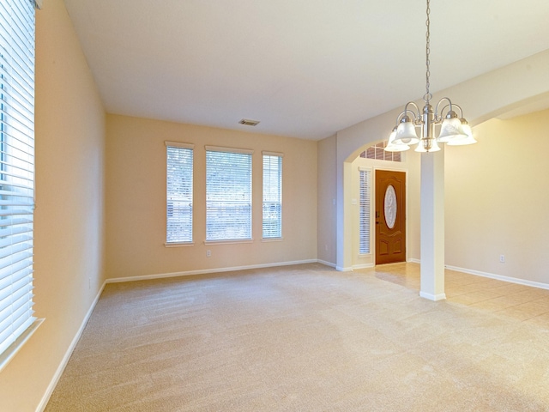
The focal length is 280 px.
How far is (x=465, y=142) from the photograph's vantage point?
206 centimetres

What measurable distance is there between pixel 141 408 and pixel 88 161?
270cm

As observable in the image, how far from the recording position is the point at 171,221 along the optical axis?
5184mm

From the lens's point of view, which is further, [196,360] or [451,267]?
[451,267]

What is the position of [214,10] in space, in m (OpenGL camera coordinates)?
(-0.49, 1.61, -2.29)

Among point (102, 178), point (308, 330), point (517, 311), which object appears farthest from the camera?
point (102, 178)

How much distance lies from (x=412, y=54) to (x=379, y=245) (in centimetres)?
422

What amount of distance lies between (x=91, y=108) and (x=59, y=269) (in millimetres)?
2225

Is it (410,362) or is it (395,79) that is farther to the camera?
(395,79)

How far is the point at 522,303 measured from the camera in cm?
373

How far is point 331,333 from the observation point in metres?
2.84

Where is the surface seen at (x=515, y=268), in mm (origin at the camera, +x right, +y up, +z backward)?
(4168, -1074, -4789)

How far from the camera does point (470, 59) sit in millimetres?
2994

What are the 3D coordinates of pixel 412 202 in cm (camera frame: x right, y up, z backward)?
(327, 7, -660)

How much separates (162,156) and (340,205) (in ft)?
11.8

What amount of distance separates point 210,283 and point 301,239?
2524 mm

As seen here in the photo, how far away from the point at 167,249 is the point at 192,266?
574 millimetres

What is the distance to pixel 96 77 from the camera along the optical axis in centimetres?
346

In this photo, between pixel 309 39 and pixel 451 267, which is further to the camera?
pixel 451 267

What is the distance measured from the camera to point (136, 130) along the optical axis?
4941mm

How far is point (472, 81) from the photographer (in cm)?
343

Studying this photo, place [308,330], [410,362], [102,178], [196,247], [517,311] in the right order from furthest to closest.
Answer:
1. [196,247]
2. [102,178]
3. [517,311]
4. [308,330]
5. [410,362]

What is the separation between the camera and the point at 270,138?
240 inches
